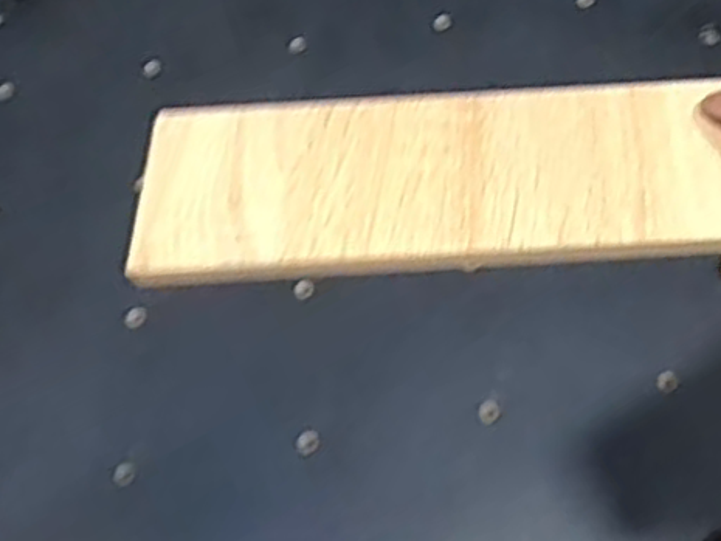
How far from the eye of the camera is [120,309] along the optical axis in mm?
500

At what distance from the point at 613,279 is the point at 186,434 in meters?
0.207

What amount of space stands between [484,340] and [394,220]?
7.3 centimetres

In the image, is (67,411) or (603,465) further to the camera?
(67,411)

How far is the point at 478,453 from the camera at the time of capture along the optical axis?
1.405 feet

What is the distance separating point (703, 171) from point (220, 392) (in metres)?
0.250

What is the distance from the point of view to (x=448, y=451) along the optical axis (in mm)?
432

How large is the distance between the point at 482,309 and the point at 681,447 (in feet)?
0.364

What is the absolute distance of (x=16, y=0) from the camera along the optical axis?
605mm

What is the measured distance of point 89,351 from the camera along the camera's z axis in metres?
0.495

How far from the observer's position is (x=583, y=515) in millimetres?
405

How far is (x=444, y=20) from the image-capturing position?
0.528 meters

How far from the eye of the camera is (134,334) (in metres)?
0.494

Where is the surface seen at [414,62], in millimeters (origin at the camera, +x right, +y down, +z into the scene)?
(30, -113, 521)

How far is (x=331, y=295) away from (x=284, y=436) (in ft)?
0.225

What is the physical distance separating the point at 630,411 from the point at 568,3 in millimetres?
234

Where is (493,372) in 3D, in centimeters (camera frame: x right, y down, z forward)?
(6.2, 4.7, 44.0)

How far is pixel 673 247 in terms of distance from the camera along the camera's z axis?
43.2 cm

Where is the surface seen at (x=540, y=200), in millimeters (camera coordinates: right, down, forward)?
(87, -33, 453)
